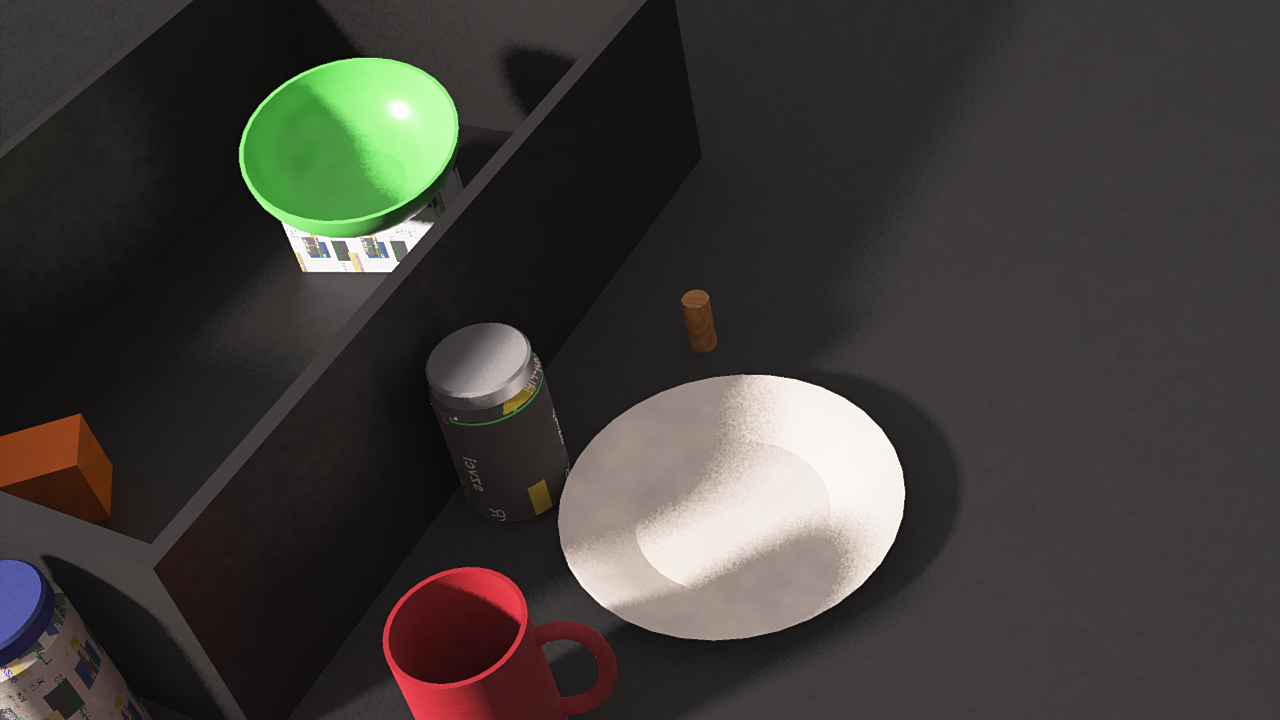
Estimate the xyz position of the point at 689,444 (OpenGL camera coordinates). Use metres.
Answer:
(0.033, -0.056, -0.984)

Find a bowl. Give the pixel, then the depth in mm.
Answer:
[351, 147], 1145 mm

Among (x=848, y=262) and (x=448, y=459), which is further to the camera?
(x=848, y=262)

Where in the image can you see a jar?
(498,421)

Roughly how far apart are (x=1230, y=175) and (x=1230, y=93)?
0.107 meters

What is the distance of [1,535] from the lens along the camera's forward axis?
0.832 meters

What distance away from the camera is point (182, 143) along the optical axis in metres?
1.240

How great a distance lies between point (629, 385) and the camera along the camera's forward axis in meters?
1.044

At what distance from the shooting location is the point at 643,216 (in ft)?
3.800

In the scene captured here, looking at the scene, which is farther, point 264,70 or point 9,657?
point 264,70

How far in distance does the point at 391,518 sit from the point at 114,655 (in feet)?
0.597

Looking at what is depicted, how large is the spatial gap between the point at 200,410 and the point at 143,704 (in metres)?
0.257

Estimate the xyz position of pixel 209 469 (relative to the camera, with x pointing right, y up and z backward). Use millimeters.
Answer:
(-305, -78, -1051)

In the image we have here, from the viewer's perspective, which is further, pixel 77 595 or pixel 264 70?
pixel 264 70

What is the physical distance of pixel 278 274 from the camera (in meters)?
1.206

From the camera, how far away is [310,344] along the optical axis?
3.718 ft

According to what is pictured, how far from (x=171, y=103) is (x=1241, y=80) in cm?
86.6

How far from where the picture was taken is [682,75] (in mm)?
1167

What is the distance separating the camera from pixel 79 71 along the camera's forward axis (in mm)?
1524
